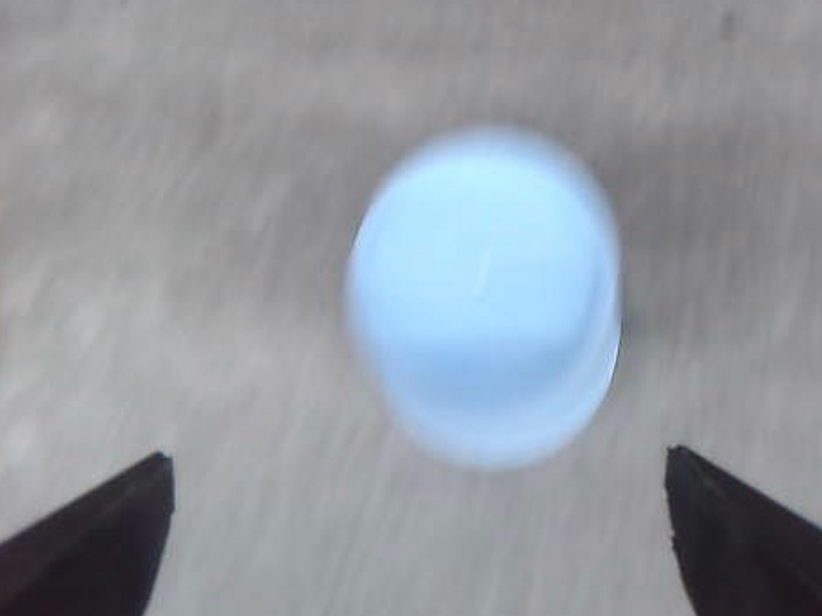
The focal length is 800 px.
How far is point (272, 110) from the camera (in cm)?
29.6
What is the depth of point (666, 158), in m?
0.277
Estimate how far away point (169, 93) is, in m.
0.302
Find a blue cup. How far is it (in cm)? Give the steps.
Location: (485, 274)
Endpoints: (347, 298), (618, 298)
Span in the image = 618 − 347 = 271 px
Real span ≈ 5.8 cm
Depth = focal length × real span / span in the image = 800 × 5.8 / 271 = 17.1 cm
